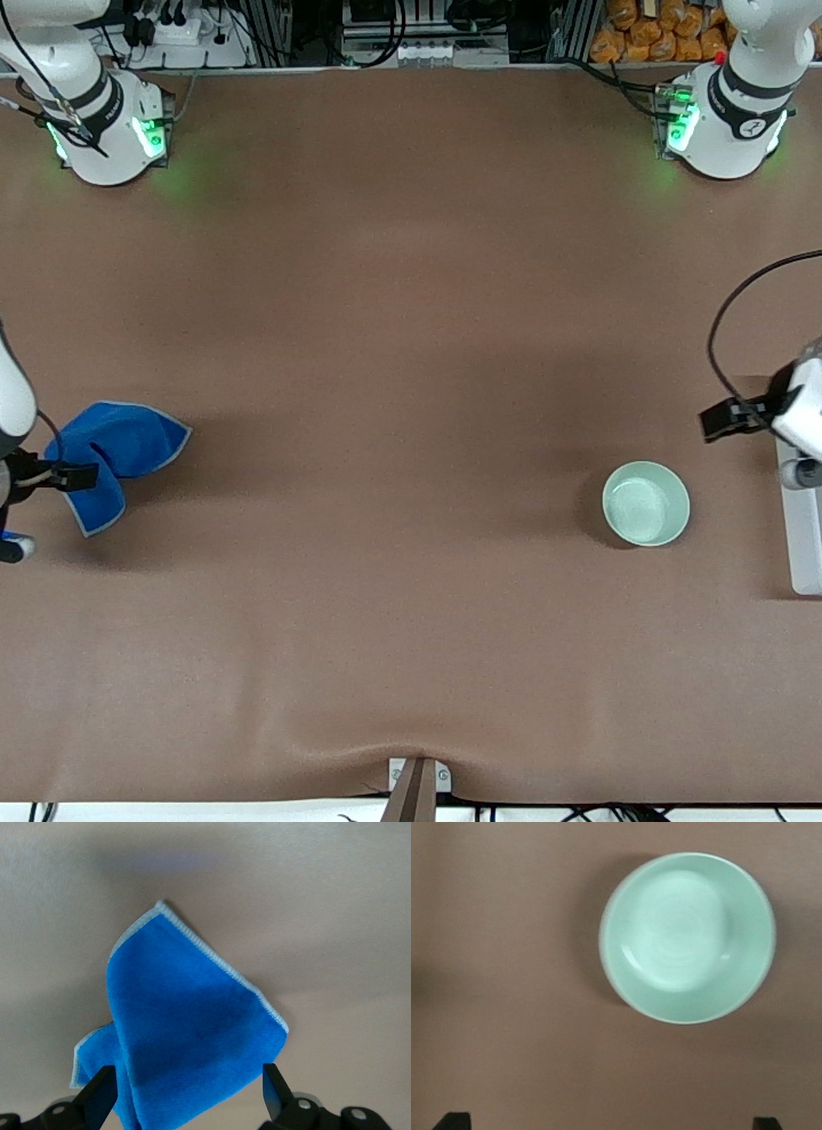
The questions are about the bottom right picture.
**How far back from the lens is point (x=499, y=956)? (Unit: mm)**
366 mm.

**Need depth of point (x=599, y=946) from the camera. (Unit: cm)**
36.7 cm.

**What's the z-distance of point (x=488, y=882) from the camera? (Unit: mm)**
353 mm.

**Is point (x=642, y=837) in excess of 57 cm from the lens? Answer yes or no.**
No.

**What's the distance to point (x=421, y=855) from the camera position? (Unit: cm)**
34.8 cm.

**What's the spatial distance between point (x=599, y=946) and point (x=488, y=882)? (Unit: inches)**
3.7 in.

